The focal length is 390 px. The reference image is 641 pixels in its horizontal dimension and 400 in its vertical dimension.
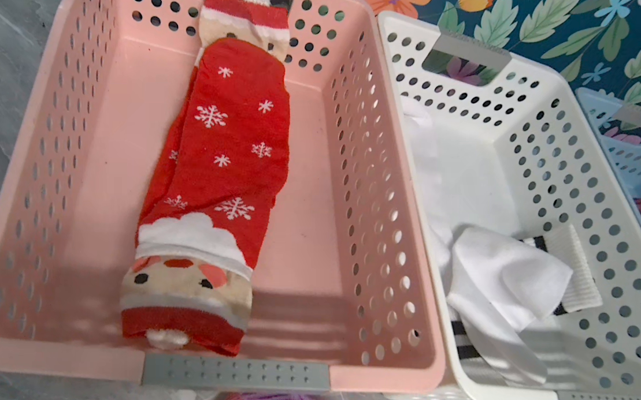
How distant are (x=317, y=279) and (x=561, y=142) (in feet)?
0.917

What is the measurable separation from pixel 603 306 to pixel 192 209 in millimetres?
338

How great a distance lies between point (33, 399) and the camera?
0.177 m

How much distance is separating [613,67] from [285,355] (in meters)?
0.533

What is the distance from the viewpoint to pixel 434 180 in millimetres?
388

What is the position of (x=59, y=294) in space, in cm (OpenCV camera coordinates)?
(-15.2, 5.1, 20.4)

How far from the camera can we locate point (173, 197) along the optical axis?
0.257 m

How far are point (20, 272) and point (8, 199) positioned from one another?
3.4 centimetres

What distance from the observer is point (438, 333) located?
0.201 meters

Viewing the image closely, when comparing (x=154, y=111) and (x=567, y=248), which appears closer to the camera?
(x=154, y=111)

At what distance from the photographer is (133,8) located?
0.316 m

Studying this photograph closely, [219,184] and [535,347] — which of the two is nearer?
[219,184]

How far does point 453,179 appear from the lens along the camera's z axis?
41.0 cm

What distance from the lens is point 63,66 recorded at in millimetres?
206

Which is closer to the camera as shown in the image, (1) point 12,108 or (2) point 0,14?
(1) point 12,108

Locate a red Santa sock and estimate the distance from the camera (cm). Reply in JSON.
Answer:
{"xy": [219, 169], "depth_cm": 27.5}

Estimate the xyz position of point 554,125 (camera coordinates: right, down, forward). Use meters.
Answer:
(0.223, -0.064, 0.417)

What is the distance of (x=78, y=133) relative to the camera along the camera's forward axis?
0.234 metres
